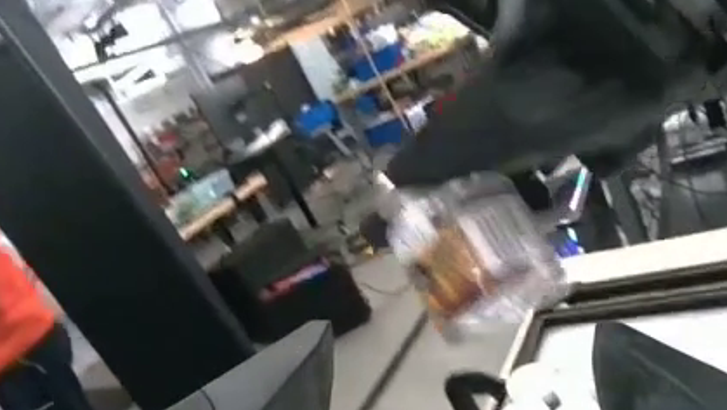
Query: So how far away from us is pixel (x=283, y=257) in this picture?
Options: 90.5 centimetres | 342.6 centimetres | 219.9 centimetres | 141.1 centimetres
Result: 342.6 centimetres
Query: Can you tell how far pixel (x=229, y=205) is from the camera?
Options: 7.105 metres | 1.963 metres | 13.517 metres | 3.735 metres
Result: 3.735 metres
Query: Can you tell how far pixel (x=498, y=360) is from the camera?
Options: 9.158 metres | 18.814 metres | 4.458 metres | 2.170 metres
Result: 2.170 metres
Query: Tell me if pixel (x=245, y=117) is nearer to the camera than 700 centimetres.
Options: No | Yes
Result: Yes
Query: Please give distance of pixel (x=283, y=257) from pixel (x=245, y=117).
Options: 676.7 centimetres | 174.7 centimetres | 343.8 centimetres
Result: 174.7 centimetres
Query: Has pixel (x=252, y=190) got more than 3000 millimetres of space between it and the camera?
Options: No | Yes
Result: Yes
